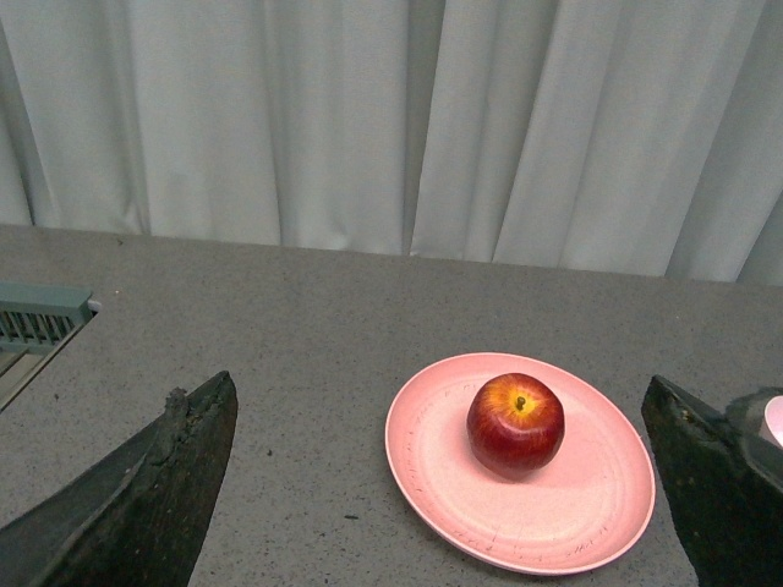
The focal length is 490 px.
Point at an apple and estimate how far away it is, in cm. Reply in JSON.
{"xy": [514, 424], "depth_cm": 38.1}
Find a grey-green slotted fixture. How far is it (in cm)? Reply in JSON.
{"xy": [36, 321], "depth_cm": 61.8}
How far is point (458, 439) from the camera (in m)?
0.444
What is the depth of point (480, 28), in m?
0.565
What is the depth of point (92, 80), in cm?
64.5
